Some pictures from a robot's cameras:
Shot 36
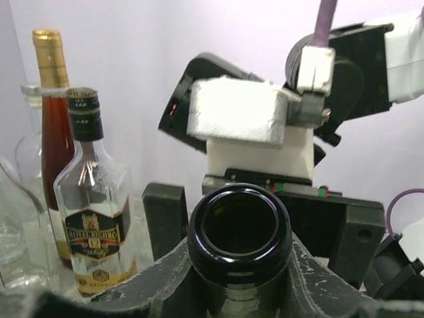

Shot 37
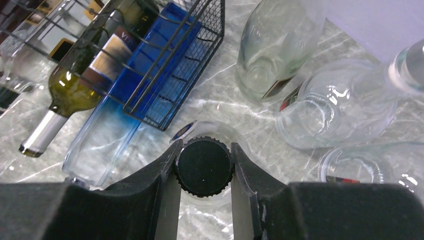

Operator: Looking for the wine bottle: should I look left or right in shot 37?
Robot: Left
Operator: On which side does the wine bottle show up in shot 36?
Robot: Left
